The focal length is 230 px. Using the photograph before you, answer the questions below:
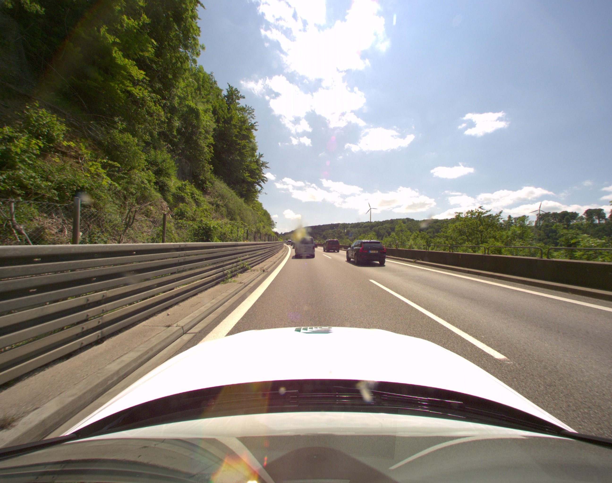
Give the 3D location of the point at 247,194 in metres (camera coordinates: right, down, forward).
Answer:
(-11.77, -8.39, 42.91)

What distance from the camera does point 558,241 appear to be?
15260 millimetres

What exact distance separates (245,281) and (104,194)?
6.35 m

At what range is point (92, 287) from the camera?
301cm

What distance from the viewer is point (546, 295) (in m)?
6.23

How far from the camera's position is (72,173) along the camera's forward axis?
25.5 ft

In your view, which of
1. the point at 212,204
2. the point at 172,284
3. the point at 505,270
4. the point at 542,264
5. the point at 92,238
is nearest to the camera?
the point at 172,284

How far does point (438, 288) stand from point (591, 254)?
15.2 m

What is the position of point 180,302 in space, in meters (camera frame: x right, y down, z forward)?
(-2.91, 1.38, 5.15)

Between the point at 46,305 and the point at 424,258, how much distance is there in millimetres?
16785

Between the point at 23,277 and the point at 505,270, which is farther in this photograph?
the point at 505,270

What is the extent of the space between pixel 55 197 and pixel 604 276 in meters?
16.3

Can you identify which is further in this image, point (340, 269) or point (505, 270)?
point (340, 269)

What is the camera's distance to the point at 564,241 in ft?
49.4

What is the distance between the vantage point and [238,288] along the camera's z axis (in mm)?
7173

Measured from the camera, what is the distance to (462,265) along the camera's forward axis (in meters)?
11.7

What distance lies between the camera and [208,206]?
19.9 meters

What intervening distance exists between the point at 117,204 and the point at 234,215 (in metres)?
12.5

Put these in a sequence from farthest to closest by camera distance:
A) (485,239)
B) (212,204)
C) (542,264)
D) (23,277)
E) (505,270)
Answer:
(485,239), (212,204), (505,270), (542,264), (23,277)

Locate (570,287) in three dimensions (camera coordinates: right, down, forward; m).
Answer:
(7.36, 1.34, 6.49)

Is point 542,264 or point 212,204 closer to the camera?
point 542,264

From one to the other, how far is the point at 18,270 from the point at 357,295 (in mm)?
5933

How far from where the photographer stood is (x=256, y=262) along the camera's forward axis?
13.4 metres
